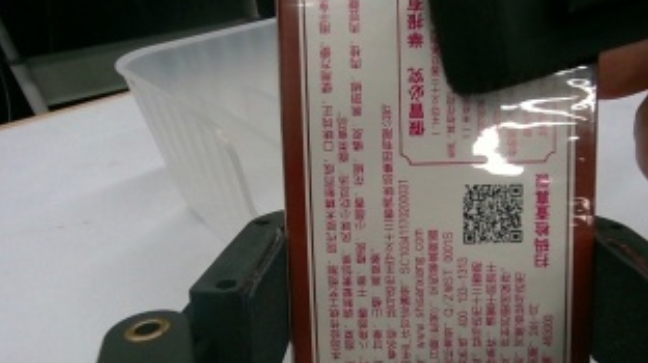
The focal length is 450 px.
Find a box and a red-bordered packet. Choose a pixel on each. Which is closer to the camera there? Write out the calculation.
Box: pixel (202, 77), depth ≈ 26.4 cm
Red-bordered packet: pixel (439, 181), depth ≈ 7.7 cm
Compare the depths: 7.7 < 26.4
Closer to the camera: red-bordered packet
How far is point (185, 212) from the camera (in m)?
0.282
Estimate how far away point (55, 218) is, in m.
0.277
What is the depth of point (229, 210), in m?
0.209
